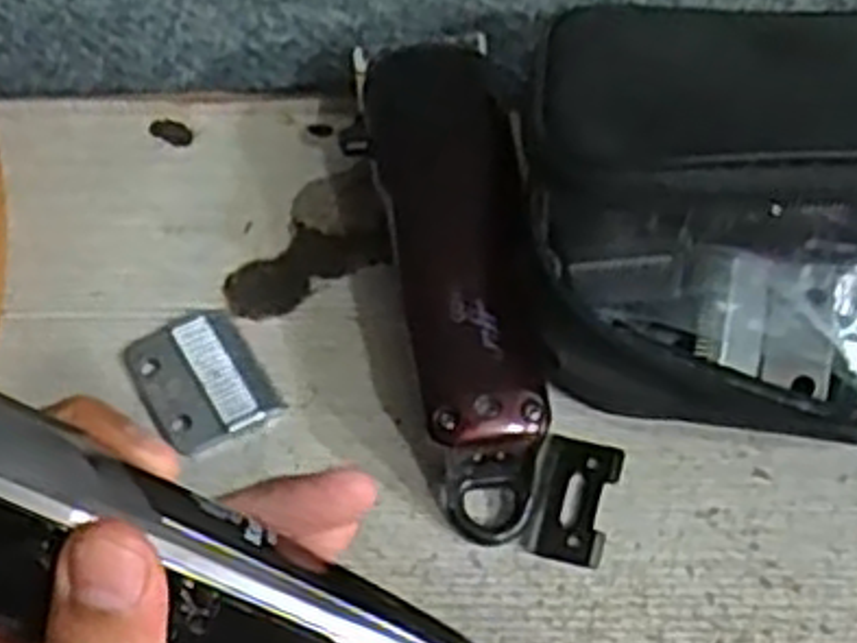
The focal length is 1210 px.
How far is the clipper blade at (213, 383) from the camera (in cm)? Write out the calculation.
Edges: (168, 321), (233, 440)
Actual span ~ 4.3 cm
Span in pixels = sqrt((233 - 168)**2 + (440 - 321)**2) = 136 px
Depth = focal length * actual span / span in pixels = 1210 * 4.3 / 136 = 38.3 cm
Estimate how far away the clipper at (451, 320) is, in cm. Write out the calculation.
Edges: (422, 45), (518, 537)
Actual span ~ 15.4 cm
Span in pixels = sqrt((518 - 422)**2 + (537 - 45)**2) = 501 px
Depth = focal length * actual span / span in pixels = 1210 * 15.4 / 501 = 37.2 cm
